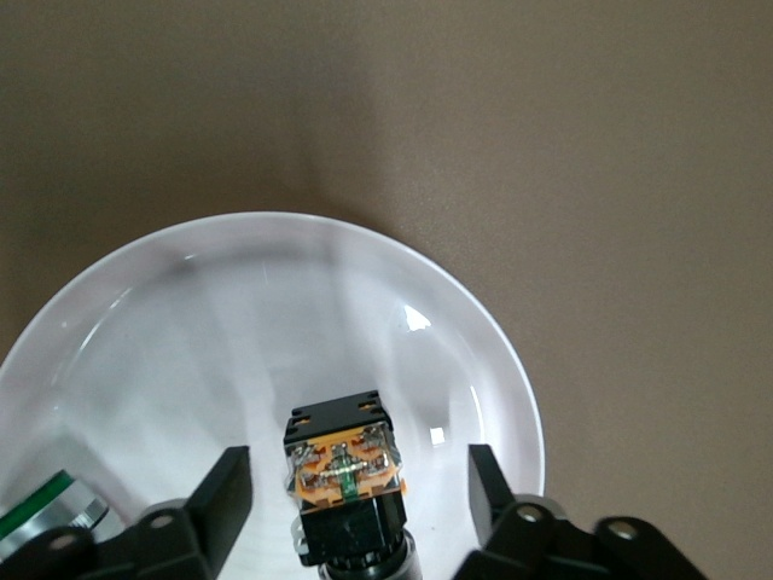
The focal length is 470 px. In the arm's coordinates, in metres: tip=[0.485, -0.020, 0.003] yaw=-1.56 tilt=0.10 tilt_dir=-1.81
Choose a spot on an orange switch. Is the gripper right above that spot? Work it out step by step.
Orange switch: at (344, 473)
Spot straight below the gripper: (358, 462)
Error right in the picture: about -0.005 m
Error up in the picture: about 0.006 m, ignoring height (the point only appears below the landing spot because of the viewpoint)
Picture right, in the arm's axes = (cos(yaw), sin(yaw)) = (cos(-1.56), sin(-1.56)) = (0.011, -1.000)
Picture up, in the arm's axes = (-sin(yaw), cos(yaw)) = (1.000, 0.011)
Move = error right * picture right + error up * picture up = -0.005 * (0.011, -1.000) + 0.006 * (1.000, 0.011) = (0.006, 0.005) m
Goal = tip + move = (0.485, -0.020) + (0.006, 0.005) = (0.491, -0.015) m
Length of the move = sqrt(0.006^2 + 0.005^2) = 0.008 m
Lined up (within 0.02 m)? 0.008 < 0.02, so yes
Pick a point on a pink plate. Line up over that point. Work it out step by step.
Pink plate: at (243, 314)
Spot straight below the gripper: (358, 462)
Error right in the picture: about -0.038 m
Error up in the picture: about 0.051 m
Picture right, in the arm's axes = (cos(yaw), sin(yaw)) = (cos(-1.56), sin(-1.56)) = (0.011, -1.000)
Picture up, in the arm's axes = (-sin(yaw), cos(yaw)) = (1.000, 0.011)
Move = error right * picture right + error up * picture up = -0.038 * (0.011, -1.000) + 0.051 * (1.000, 0.011) = (0.051, 0.039) m
Goal = tip + move = (0.485, -0.020) + (0.051, 0.039) = (0.536, 0.019) m
Length of the move = sqrt(0.051^2 + 0.039^2) = 0.064 m
Lined up before moving (within 0.02 m)? 0.064 >= 0.02, so no
